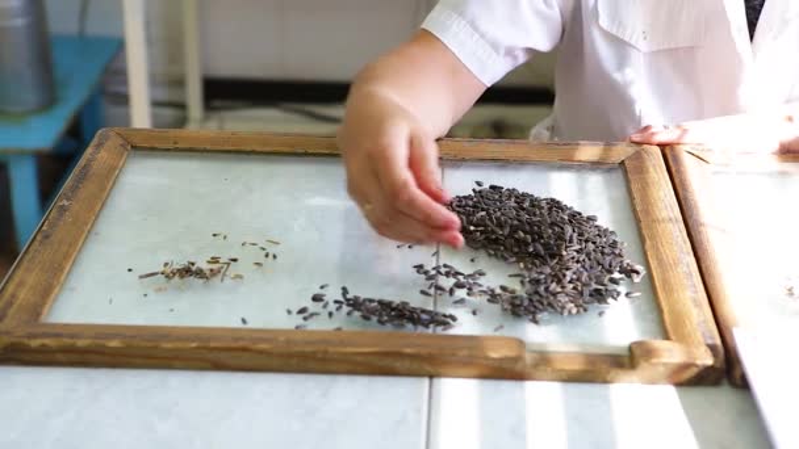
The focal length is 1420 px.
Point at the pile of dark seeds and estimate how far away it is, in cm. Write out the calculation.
Location: (543, 254)
Endpoints: (451, 209), (632, 293)
Size in pixels = sqrt((632 - 451)^2 + (293 - 209)^2) = 200 px
Physical size ≈ 16.9 cm
Distance from the camera = focal length * physical size / size in pixels = 1420 * 16.9 / 200 = 120.0 cm
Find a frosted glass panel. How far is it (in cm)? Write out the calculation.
Location: (314, 251)
Endpoints: (88, 240), (645, 261)
Size in pixels = sqrt((645 - 88)^2 + (261 - 240)^2) = 557 px
Physical size ≈ 47.4 cm
Distance from the camera = focal length * physical size / size in pixels = 1420 * 47.4 / 557 = 120.8 cm
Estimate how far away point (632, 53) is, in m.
1.479
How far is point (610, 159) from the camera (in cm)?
132.1
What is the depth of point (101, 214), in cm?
123.9
